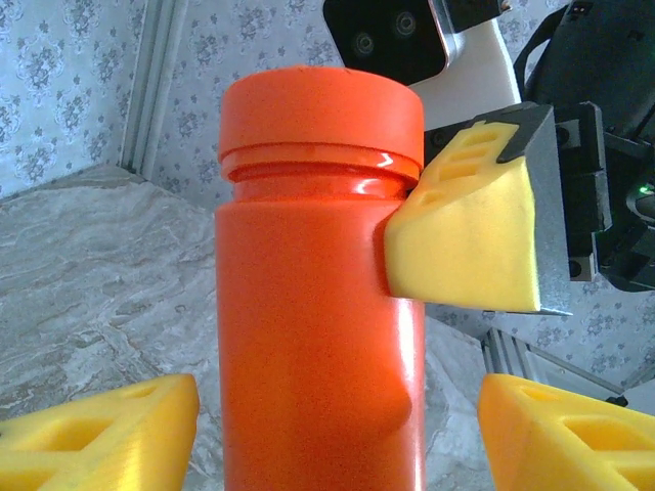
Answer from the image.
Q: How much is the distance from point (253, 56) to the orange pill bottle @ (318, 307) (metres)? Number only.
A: 0.646
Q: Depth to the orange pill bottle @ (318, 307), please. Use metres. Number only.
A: 0.081
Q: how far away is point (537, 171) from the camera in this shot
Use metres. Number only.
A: 0.092
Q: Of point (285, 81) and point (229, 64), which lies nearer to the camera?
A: point (285, 81)
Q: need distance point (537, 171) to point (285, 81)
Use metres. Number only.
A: 0.060
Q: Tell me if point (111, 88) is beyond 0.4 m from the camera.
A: yes
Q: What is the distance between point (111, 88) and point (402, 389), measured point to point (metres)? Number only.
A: 0.688
